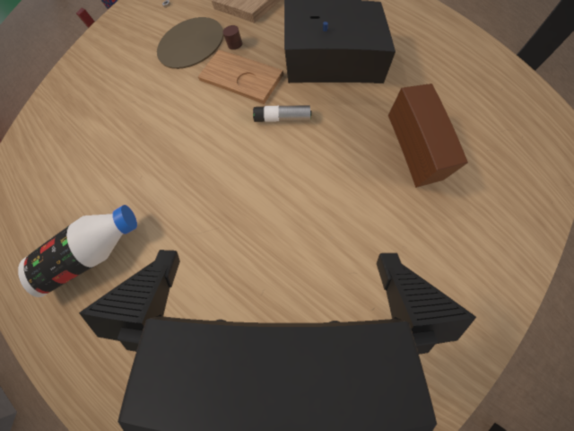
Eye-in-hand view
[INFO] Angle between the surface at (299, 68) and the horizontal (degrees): 90
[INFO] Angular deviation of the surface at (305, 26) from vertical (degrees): 90
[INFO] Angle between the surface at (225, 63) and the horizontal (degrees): 0
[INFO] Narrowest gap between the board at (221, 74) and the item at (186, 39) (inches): 0.4
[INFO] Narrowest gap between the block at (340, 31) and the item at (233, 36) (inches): 2.5
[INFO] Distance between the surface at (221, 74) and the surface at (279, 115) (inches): 4.1
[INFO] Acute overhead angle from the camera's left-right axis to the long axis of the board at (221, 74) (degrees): 28
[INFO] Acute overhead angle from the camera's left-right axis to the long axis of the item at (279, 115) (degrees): 1
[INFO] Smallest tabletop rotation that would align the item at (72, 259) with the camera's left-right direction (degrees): 26
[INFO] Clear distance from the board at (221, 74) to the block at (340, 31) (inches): 0.2
